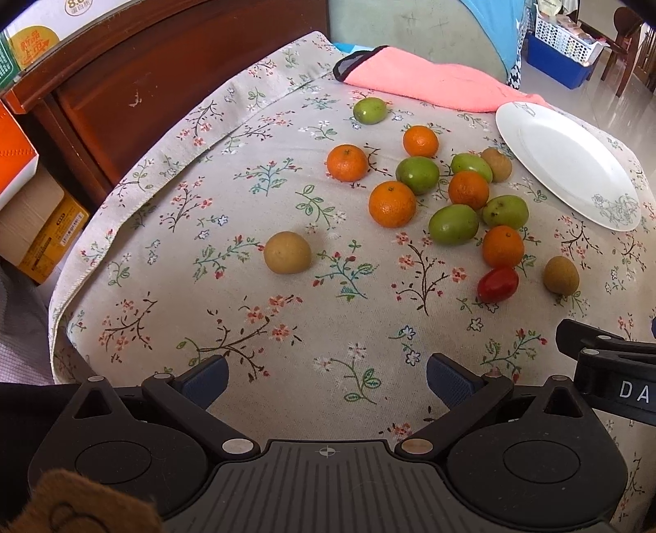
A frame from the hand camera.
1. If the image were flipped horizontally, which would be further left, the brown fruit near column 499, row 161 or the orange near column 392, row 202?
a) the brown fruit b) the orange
a
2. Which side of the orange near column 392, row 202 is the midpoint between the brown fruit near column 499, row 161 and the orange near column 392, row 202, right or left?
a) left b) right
b
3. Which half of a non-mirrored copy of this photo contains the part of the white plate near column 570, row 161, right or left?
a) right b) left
a
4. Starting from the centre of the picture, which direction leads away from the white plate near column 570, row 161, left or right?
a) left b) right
a
